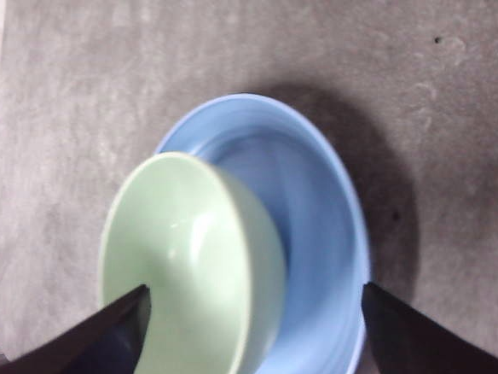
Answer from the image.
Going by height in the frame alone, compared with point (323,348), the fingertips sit higher.
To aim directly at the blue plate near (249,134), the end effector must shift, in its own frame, up.
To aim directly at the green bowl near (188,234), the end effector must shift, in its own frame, down.
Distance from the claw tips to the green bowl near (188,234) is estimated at 14.5 centimeters.
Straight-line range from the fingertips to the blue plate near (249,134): 13.4 centimeters.
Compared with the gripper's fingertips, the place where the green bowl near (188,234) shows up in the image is higher.
